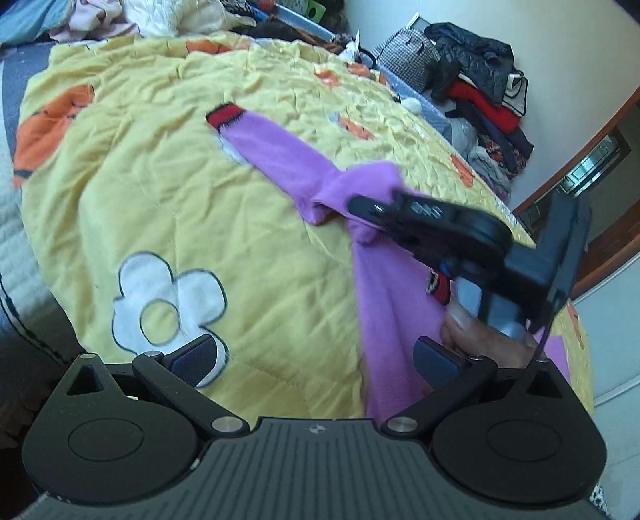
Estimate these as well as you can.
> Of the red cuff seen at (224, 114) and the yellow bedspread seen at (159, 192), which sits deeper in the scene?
red cuff
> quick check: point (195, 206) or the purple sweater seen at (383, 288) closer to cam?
point (195, 206)
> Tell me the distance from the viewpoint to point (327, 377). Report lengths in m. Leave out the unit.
0.214
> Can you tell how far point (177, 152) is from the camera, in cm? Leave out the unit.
25.6
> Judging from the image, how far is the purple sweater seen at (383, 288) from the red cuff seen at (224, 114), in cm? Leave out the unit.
27.0
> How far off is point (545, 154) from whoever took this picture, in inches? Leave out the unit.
69.5
